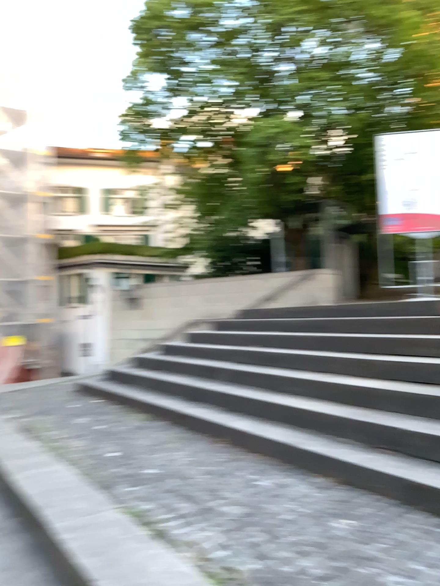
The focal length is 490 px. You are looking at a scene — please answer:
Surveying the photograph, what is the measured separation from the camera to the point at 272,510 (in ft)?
7.84

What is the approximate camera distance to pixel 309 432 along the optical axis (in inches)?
133

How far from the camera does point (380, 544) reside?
2.00m

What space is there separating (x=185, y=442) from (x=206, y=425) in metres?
0.47

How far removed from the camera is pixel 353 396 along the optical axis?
3648 mm

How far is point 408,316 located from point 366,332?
0.42 m

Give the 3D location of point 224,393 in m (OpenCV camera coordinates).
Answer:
(0.05, 1.03, 4.70)

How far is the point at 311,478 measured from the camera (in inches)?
111

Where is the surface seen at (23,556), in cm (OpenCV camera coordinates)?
(-93, 128, 234)

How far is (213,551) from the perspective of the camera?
201 cm

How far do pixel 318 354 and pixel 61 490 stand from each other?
272 centimetres

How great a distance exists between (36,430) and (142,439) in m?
1.13

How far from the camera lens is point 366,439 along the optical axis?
305 cm

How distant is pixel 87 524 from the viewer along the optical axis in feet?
7.68

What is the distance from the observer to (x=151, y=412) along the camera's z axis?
16.0ft

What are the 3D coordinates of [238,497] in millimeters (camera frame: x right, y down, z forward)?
(101, 1105, 2580)
